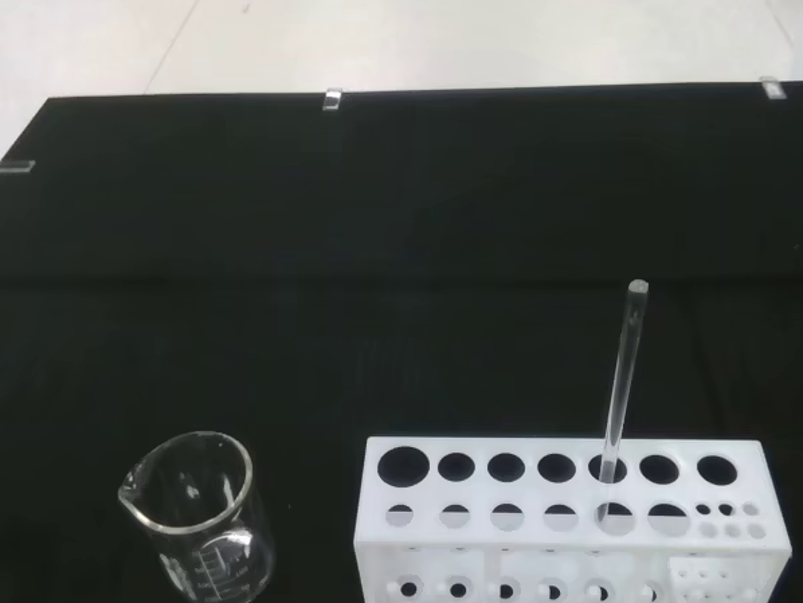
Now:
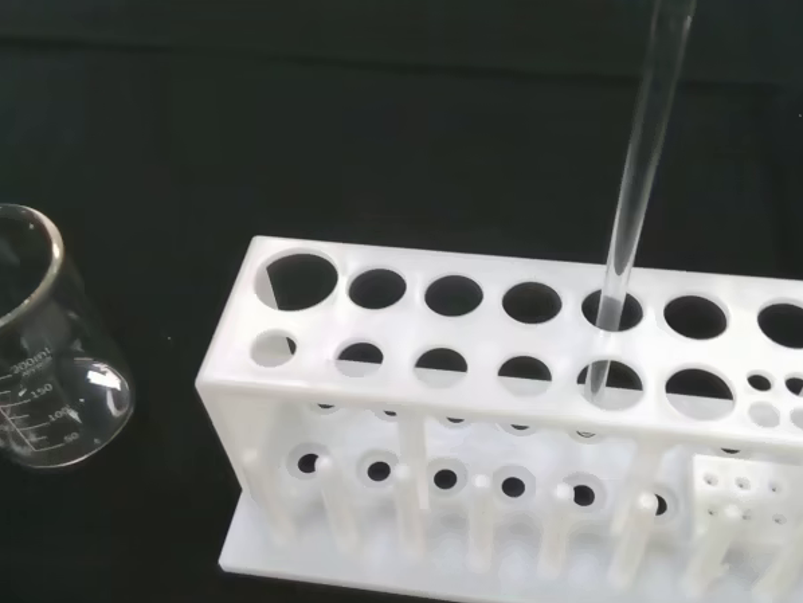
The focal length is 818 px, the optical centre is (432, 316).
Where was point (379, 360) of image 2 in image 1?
[467, 515]
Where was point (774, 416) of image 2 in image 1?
[714, 530]
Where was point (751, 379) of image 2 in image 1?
[698, 507]
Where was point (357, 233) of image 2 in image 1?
[411, 414]
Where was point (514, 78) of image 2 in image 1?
[504, 284]
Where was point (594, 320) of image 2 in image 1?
[597, 476]
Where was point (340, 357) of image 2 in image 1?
[442, 516]
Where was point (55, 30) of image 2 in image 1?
[151, 270]
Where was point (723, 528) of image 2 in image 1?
out of view
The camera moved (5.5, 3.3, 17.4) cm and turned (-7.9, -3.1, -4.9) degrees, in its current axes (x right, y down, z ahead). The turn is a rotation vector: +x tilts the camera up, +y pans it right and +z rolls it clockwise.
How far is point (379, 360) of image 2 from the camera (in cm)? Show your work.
Same point in image 1: (467, 515)
Lens distortion: small
Corrected for the turn = (467, 515) rotated by (7.9, 3.1, 4.9) degrees = (498, 403)
Disparity in x = 498 - 379 = 119 px
Pixels from centre = 498 - 432 = 66 px
Depth = (focal length * move right - pixels from centre * move ahead) / disparity = (818 * 5.5 - 66 * 17.4) / 119 = (4499 - 1148.4) / 119 = 3350.6 / 119 = 28.2 cm
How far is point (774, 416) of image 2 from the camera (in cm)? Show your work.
Same point in image 1: (714, 530)
Lens distortion: small
Corrected for the turn = (714, 530) rotated by (7.9, 3.1, 4.9) degrees = (741, 441)
Disparity in x = 741 - 774 = -33 px
Pixels from centre = 741 - 432 = 309 px
Depth = (focal length * move right - pixels from centre * move ahead) / disparity = (818 * 5.5 - 309 * 17.4) / (-33) = (4499 - 5376.6) / (-33) = -877.6 / (-33) = 26.6 cm
